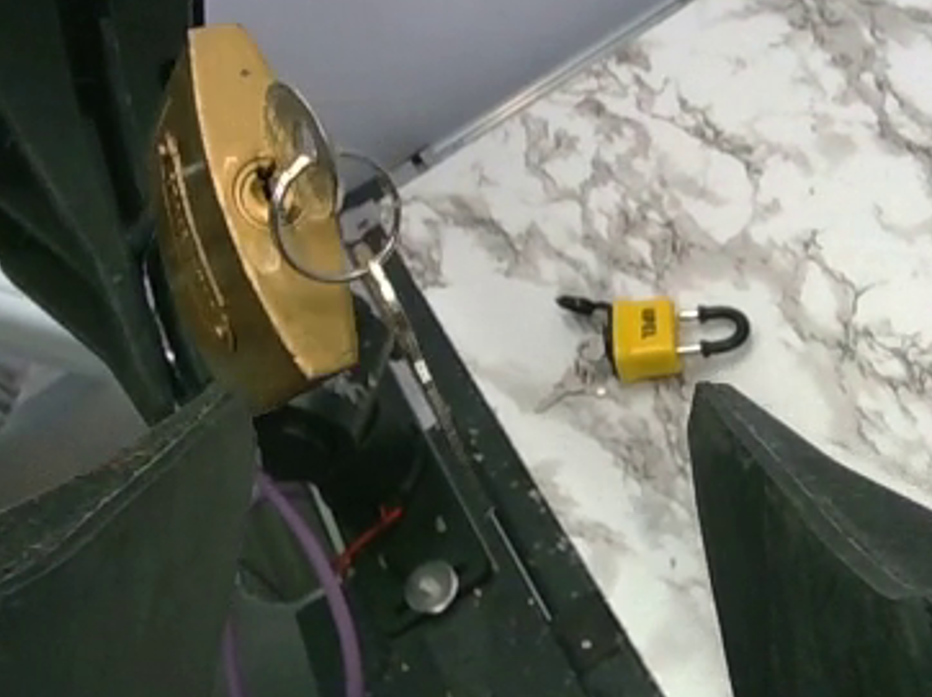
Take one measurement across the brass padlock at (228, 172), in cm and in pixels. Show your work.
Physical span ≈ 5.4 cm
Endpoints: (188, 51), (301, 390)
Apparent span = √((301 - 188)² + (390 - 51)²) = 357 px
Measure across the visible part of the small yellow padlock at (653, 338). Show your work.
Physical span ≈ 4.6 cm
Endpoints: (652, 380), (654, 300)
Apparent span = √((654 - 652)² + (380 - 300)²) = 80 px
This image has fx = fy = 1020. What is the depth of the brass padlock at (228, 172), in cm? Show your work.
Distance from the camera = focal length × physical span / apparent span = 1020 × 5.4 / 357 = 15.4 cm
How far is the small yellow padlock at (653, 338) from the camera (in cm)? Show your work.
Distance from the camera = focal length × physical span / apparent span = 1020 × 4.6 / 80 = 58.6 cm
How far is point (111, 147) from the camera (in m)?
0.234
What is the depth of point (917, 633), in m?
0.065
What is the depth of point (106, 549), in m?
0.093
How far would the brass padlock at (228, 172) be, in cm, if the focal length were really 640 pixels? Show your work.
Distance from the camera = focal length × physical span / apparent span = 640 × 5.4 / 357 = 9.7 cm
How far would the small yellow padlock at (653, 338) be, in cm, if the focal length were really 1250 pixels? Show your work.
Distance from the camera = focal length × physical span / apparent span = 1250 × 4.6 / 80 = 71.9 cm
